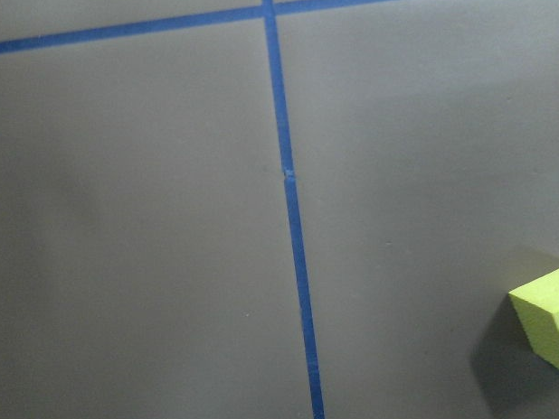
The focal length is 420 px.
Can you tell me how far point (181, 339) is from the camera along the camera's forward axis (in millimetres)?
362

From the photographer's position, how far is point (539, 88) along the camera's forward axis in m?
0.350

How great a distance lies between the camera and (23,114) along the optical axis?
34.6 centimetres

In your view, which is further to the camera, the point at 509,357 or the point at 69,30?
the point at 509,357

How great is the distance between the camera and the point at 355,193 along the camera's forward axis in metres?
0.356

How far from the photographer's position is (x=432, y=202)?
357 millimetres

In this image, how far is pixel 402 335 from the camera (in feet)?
1.198

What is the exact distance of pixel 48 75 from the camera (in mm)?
344

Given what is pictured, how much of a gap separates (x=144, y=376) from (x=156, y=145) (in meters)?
0.199

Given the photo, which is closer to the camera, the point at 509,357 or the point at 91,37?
the point at 91,37

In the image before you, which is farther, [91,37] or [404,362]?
[404,362]

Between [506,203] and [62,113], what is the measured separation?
0.379m

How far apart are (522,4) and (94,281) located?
42.4 cm

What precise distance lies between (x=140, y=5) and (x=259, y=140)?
145mm

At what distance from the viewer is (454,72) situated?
349mm

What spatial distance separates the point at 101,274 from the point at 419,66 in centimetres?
31.8

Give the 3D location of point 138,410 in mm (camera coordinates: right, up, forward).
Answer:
(-123, -176, 366)

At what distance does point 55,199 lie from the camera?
352 millimetres

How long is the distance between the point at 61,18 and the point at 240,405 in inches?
14.13

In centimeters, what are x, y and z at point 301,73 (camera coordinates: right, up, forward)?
(1.8, 11.2, 34.7)

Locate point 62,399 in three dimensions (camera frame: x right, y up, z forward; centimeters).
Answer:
(-18.9, -16.7, 36.5)
